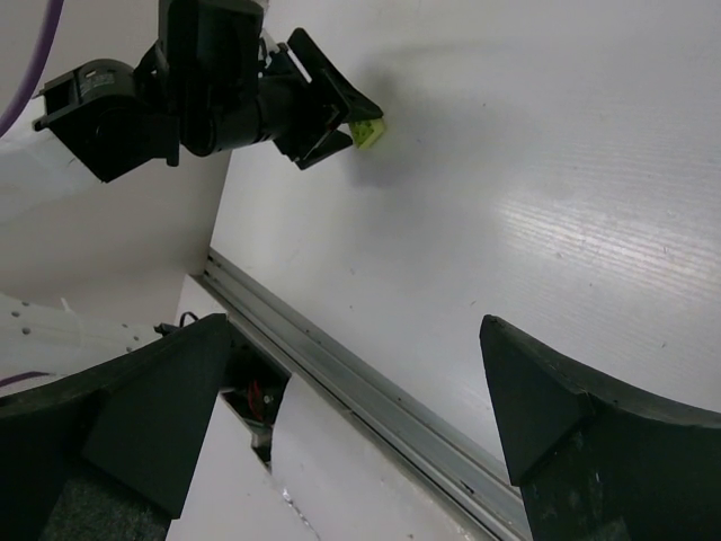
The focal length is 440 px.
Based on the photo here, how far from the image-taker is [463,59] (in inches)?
16.54

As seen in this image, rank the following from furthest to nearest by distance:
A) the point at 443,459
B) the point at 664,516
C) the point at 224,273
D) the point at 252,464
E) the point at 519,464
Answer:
the point at 224,273 > the point at 252,464 > the point at 443,459 > the point at 519,464 > the point at 664,516

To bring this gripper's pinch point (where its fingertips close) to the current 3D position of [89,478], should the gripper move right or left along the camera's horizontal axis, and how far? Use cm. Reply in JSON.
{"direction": "left", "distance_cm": 4.4}

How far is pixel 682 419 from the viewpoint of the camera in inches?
2.49

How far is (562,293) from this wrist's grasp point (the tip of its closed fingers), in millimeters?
235

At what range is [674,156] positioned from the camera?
0.941ft

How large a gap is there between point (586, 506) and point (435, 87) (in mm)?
430

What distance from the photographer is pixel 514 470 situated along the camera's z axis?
0.114 metres

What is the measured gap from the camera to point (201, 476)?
2.407 feet

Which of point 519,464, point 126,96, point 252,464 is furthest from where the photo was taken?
point 252,464

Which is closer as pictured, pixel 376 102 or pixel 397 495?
pixel 397 495

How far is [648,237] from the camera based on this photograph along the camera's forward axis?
0.293 meters

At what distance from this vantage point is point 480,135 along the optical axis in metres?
0.398

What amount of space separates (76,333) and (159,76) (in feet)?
0.923

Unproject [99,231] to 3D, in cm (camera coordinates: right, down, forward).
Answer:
(-45.3, -6.0, 73.4)

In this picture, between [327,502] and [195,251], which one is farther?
[195,251]

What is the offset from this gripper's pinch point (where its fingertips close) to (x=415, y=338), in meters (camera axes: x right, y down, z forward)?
(0.049, 0.050, 0.281)

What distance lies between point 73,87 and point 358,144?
0.877 feet

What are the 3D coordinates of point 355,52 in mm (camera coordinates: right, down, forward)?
(-19, -265, 544)

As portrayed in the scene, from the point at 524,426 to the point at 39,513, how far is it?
9.7 centimetres

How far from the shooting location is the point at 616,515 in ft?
0.228

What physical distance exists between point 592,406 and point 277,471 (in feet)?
1.882

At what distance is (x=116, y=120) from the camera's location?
30.9 cm

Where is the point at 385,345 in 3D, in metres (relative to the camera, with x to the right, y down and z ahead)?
(0.016, 0.081, 0.458)

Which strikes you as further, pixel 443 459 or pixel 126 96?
pixel 443 459

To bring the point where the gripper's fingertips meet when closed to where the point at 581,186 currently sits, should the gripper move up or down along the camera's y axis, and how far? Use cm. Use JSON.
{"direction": "up", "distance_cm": 7.9}

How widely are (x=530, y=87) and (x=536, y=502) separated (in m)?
0.349
